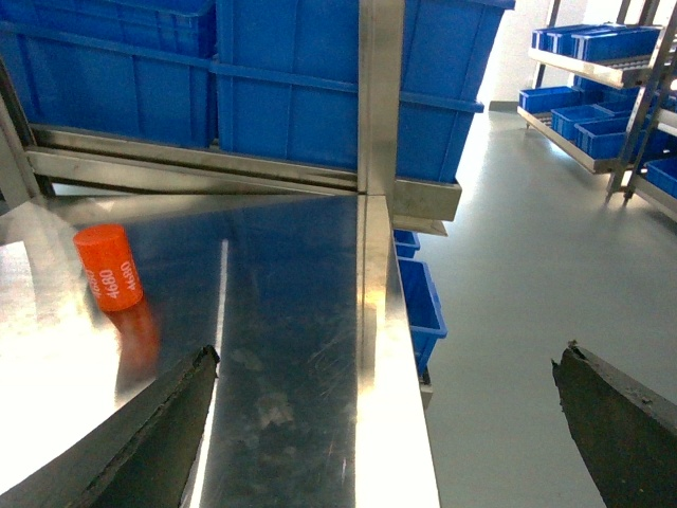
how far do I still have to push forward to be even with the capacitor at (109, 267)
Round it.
11 inches
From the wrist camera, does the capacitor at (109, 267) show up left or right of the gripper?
left
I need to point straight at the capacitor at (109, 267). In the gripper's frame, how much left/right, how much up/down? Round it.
10 inches left, then 6 inches down
